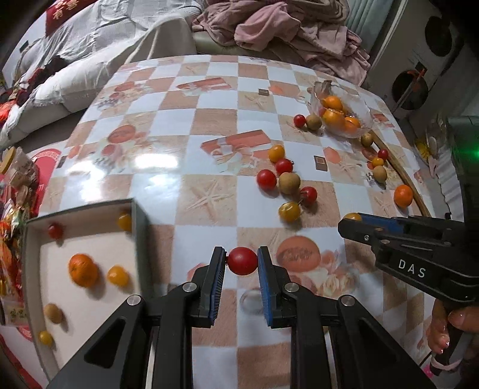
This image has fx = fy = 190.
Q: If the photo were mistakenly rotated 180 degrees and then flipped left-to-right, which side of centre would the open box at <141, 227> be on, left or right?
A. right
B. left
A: B. left
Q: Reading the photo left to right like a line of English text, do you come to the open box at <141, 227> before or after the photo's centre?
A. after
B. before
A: B. before
